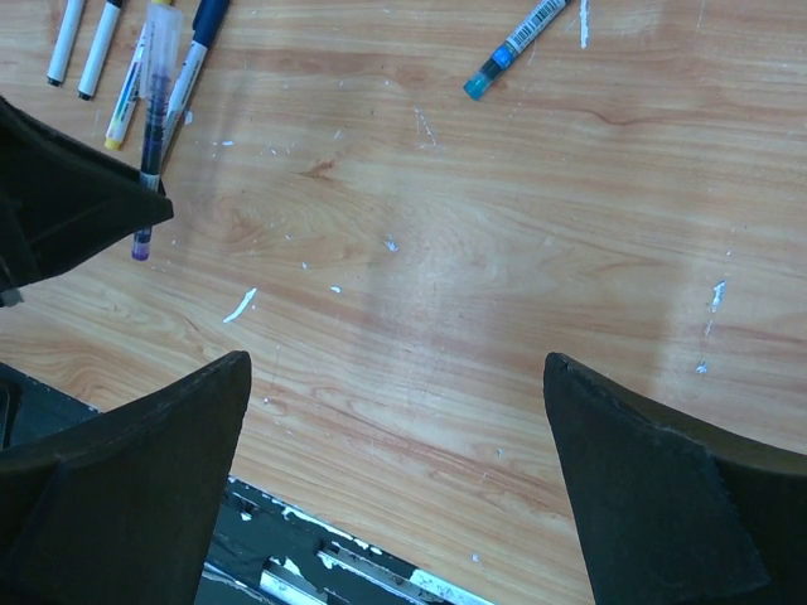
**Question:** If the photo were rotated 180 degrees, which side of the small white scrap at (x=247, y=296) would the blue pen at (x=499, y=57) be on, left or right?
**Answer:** Left.

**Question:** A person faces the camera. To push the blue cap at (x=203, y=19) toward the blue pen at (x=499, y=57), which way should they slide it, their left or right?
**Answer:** Left.

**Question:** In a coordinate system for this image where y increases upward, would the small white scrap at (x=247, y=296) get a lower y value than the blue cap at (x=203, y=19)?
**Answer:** Yes.

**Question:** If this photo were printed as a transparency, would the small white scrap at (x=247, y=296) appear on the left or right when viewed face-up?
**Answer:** Left.

